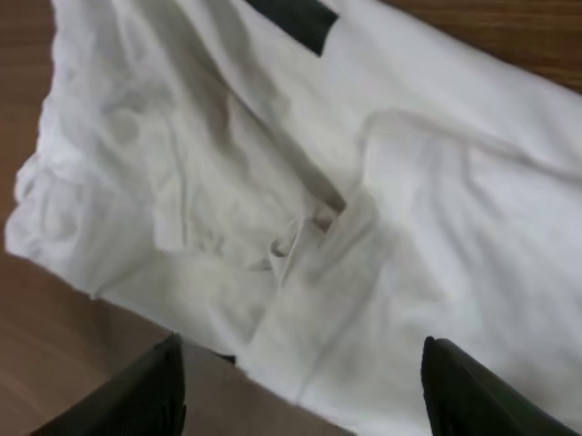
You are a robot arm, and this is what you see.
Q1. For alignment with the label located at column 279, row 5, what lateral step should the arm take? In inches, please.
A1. left by 0.7 in

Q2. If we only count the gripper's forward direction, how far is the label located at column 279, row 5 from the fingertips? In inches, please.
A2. 5.9 in

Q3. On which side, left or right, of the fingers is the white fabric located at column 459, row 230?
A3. right

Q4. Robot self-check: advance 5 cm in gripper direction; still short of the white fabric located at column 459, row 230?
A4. yes

